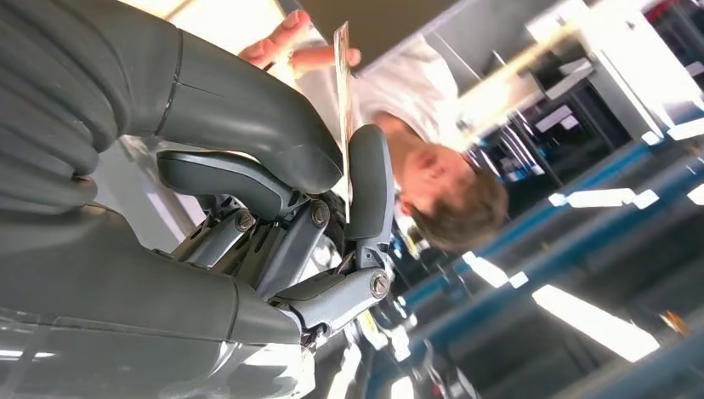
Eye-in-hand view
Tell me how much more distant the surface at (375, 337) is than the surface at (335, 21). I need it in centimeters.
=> Around 179 cm deeper.
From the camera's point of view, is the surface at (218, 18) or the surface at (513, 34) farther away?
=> The more distant is the surface at (513, 34).
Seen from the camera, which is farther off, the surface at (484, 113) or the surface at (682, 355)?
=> The surface at (484, 113), by depth.
